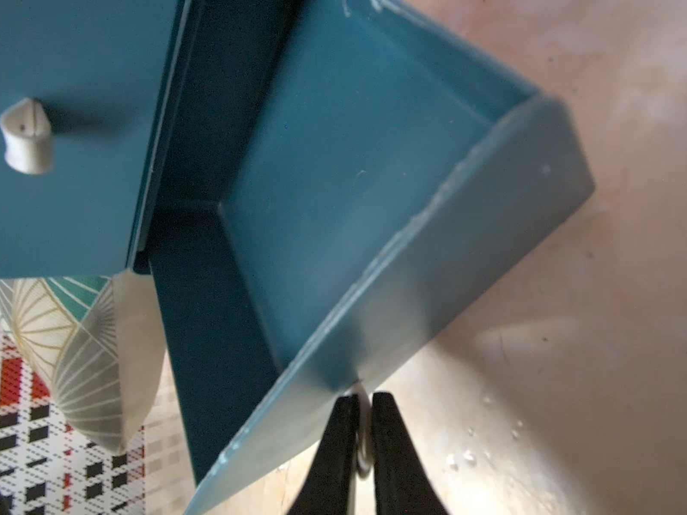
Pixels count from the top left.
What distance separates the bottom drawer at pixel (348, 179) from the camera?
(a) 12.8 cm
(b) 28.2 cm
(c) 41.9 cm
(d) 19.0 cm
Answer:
(a) 12.8 cm
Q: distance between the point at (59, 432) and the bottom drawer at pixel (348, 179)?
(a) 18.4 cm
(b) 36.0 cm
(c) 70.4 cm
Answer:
(c) 70.4 cm
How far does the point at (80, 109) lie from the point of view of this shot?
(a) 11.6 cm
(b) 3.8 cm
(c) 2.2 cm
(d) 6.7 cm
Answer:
(a) 11.6 cm
